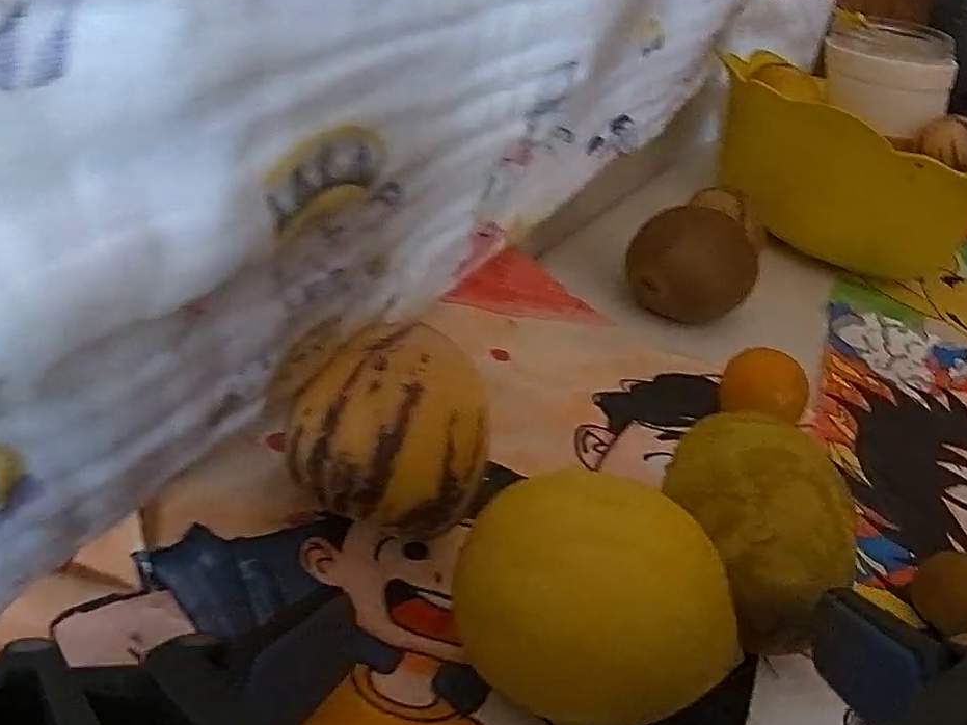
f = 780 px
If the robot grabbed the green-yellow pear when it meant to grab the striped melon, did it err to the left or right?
right

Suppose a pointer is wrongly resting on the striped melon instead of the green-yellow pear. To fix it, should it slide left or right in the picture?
right

